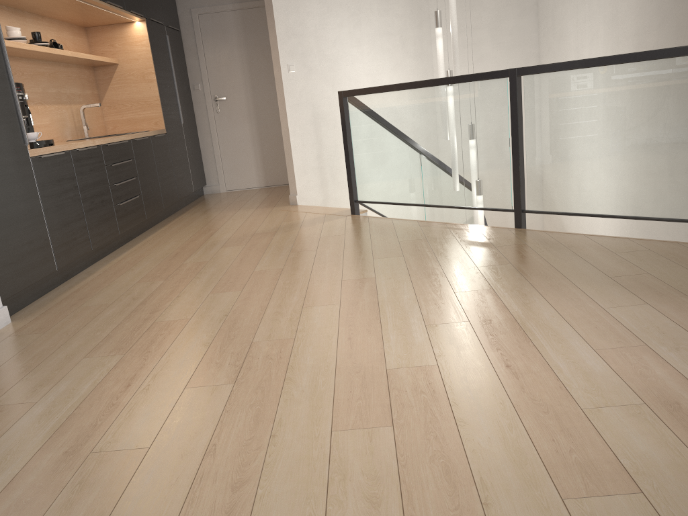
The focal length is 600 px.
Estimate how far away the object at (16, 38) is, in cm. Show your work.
Endpoints: (3, 37), (26, 38)
Physical size ≈ 16.2 cm
Apparent size = √((26 - 3)² + (38 - 37)²) = 23 px
Distance = focal length · physical size / apparent size = 600 · 16.2 / 23 = 422.6 cm
